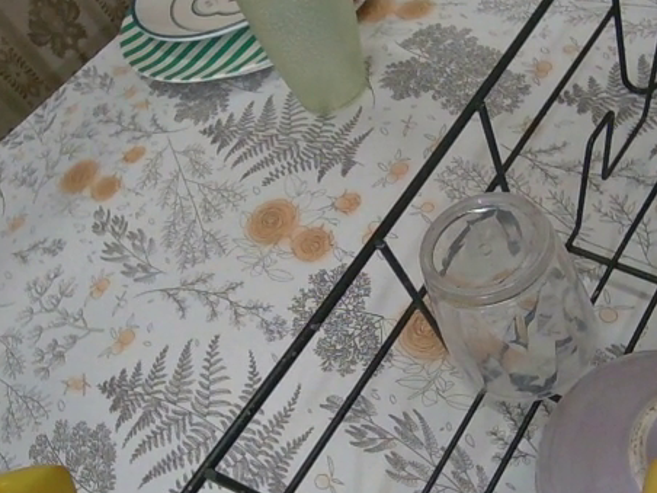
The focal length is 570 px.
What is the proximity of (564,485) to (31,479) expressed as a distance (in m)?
0.184

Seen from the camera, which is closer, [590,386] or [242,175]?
[590,386]

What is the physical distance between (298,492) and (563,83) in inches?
10.64

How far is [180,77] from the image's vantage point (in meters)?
0.515

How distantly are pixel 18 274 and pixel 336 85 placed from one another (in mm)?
302

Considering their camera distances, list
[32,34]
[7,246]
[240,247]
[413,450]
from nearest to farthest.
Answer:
[413,450] < [240,247] < [7,246] < [32,34]

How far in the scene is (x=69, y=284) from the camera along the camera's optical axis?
17.64 inches

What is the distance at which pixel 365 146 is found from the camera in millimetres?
429

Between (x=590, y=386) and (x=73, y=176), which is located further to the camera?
(x=73, y=176)

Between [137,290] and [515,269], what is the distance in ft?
0.961

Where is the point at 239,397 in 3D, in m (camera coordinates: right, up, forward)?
(-0.054, -0.092, 0.344)

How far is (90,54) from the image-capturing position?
0.713 metres

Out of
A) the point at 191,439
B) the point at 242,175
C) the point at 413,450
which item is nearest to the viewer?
the point at 413,450

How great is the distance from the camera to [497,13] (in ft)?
1.531

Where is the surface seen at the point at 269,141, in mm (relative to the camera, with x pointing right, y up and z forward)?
(-47, 84, 467)

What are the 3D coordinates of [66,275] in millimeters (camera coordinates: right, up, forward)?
(-207, -23, 455)

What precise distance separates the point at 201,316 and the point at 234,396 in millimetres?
68

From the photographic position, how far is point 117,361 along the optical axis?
1.278ft

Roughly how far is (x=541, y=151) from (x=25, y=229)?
42.9 centimetres

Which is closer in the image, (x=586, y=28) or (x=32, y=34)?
(x=586, y=28)

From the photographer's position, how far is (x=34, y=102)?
68.7 cm

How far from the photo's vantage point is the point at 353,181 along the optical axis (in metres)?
0.414

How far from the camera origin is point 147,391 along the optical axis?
368 millimetres
